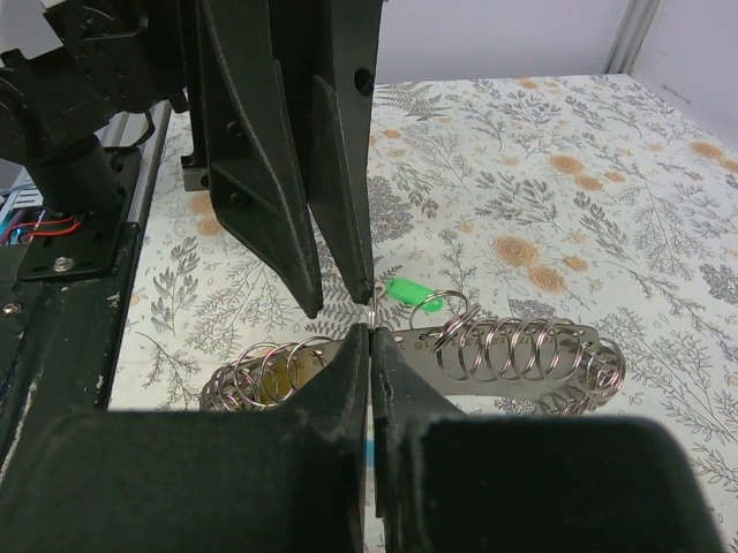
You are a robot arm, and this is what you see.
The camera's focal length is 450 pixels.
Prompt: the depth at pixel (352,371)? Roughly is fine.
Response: 10cm or so.

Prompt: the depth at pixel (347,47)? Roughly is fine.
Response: 16cm or so.

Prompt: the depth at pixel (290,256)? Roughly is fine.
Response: 15cm or so.

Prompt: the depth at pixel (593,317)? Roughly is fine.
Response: 37cm or so.

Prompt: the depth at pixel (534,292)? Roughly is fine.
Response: 38cm or so.

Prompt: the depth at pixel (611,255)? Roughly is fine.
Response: 42cm or so.

